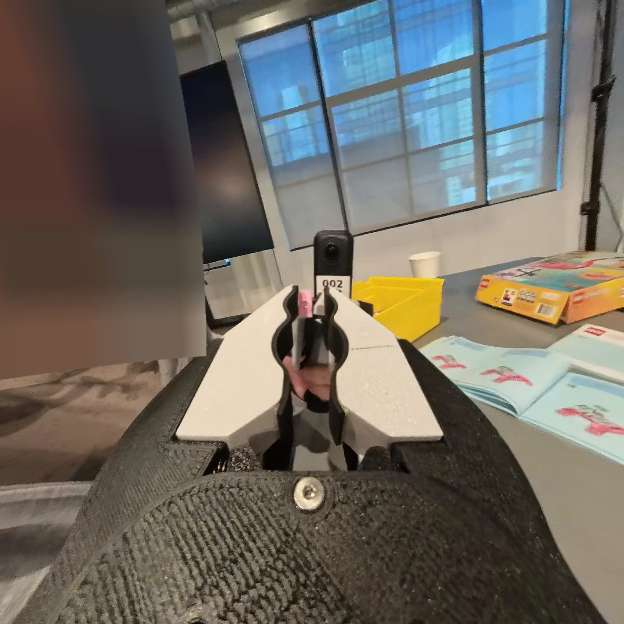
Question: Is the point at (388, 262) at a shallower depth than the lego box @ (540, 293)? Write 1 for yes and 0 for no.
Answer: 0

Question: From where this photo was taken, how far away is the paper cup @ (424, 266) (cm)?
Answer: 76.0 cm

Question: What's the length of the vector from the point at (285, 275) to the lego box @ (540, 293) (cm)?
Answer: 280.3 cm

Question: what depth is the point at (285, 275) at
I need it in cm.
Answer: 316.2 cm

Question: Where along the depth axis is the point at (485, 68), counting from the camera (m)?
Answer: 2.546 m

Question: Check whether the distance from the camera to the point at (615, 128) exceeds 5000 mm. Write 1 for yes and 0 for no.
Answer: 0

